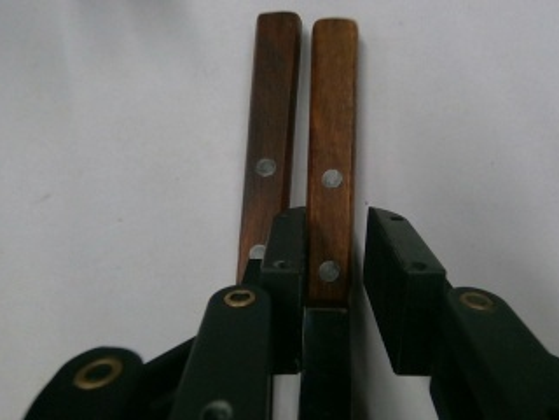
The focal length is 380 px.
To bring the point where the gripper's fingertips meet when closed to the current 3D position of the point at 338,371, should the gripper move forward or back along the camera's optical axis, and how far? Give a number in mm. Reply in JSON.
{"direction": "back", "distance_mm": 27}

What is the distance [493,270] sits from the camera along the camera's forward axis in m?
0.110

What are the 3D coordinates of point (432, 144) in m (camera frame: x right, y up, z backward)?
(0.051, 0.022, -0.124)

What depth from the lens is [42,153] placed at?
0.446 ft

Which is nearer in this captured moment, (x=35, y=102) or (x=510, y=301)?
(x=510, y=301)

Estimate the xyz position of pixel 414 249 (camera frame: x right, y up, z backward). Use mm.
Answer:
(27, -8, -74)

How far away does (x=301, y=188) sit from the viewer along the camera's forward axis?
11.0cm

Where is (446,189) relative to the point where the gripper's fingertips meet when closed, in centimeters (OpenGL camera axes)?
(3.9, 1.3, -0.7)

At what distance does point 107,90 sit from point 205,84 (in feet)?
0.119

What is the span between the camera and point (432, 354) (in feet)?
0.224

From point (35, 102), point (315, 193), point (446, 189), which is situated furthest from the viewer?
point (35, 102)

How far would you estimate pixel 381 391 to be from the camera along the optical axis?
0.099 meters

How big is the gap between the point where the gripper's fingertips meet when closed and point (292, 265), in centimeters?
4.2

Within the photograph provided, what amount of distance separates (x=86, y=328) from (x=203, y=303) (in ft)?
0.117

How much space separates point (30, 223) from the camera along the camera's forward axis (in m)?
0.128

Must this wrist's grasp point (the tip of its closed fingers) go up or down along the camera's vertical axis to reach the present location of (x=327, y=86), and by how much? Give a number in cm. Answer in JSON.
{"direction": "up", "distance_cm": 4.1}

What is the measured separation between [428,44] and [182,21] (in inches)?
3.72

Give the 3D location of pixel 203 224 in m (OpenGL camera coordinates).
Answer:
(-0.024, -0.005, -0.123)

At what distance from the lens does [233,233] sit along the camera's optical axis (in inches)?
4.70

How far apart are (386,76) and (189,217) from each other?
0.085m

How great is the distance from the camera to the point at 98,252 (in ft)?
0.403

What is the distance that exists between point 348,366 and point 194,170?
3.10 inches

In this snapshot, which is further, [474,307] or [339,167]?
[339,167]

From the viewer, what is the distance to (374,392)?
0.097m

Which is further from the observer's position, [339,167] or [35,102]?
[35,102]

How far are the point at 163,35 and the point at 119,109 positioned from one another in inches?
1.36

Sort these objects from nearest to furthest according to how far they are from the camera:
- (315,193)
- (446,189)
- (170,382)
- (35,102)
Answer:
(170,382), (315,193), (446,189), (35,102)
